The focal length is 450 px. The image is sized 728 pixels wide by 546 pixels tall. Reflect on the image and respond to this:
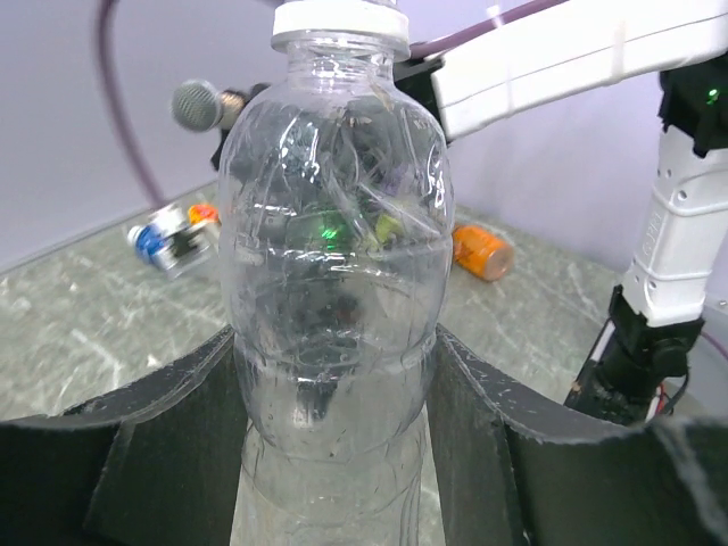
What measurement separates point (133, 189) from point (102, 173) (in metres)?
0.063

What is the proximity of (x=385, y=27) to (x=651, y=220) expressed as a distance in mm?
408

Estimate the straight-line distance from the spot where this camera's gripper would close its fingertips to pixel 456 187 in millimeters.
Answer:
807

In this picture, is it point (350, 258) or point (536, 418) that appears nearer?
point (536, 418)

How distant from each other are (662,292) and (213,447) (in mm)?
462

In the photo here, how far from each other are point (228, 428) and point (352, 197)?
0.211 ft

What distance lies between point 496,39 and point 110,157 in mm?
642

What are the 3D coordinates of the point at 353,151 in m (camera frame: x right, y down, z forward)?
(-0.002, -0.026, 0.092)

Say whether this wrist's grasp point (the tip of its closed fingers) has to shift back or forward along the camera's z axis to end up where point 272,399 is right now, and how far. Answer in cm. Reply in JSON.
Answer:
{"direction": "back", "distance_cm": 4.7}

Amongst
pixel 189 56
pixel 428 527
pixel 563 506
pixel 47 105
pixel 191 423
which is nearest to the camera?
pixel 563 506

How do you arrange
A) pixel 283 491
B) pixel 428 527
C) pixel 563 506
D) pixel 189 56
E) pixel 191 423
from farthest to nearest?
pixel 189 56 → pixel 428 527 → pixel 283 491 → pixel 191 423 → pixel 563 506

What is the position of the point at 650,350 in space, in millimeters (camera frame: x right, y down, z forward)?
(302, 79, 463)

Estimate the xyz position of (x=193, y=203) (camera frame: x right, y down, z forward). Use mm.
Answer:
(-308, -133, 812)

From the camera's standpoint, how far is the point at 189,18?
68.5cm

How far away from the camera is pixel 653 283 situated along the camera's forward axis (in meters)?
0.431

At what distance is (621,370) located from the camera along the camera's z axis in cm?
51.4

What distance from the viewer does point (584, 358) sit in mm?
590

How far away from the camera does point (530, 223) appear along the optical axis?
0.846 metres

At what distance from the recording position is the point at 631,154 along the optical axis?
0.681 m

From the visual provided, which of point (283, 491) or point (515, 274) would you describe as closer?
point (283, 491)

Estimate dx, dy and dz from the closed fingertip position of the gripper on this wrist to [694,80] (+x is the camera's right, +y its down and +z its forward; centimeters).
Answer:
(24.3, -15.7, 16.5)

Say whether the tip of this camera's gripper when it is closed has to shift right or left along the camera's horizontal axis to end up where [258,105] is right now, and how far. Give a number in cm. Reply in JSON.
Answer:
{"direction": "left", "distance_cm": 1.8}

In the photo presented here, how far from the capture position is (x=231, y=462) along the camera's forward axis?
0.370 ft

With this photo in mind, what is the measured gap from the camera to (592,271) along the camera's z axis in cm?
73.6

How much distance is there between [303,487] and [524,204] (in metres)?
0.815

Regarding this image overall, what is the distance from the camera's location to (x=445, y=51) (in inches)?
11.37

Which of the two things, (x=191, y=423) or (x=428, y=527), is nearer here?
(x=191, y=423)
